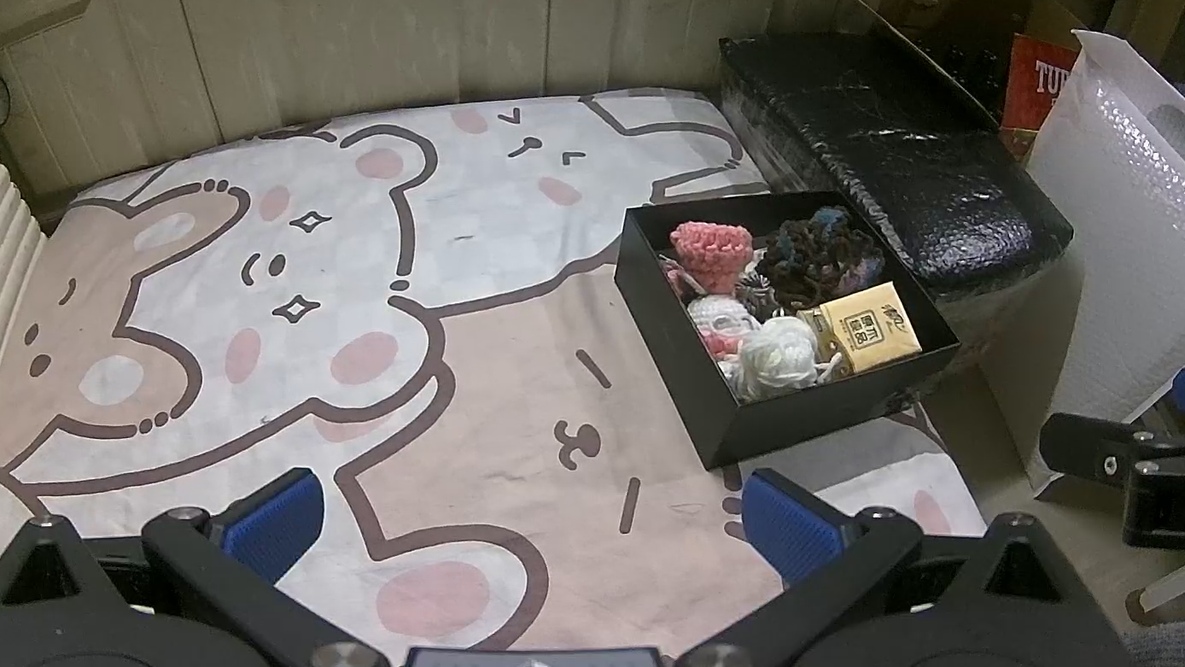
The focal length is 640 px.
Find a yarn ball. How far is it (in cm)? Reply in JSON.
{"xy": [715, 252], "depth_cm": 38.6}
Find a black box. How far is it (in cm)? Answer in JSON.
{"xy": [726, 429], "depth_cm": 35.1}
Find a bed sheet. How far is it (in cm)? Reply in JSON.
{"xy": [388, 301], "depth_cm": 47.0}
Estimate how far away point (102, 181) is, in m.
0.578
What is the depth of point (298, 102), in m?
0.595
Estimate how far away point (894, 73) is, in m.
0.578
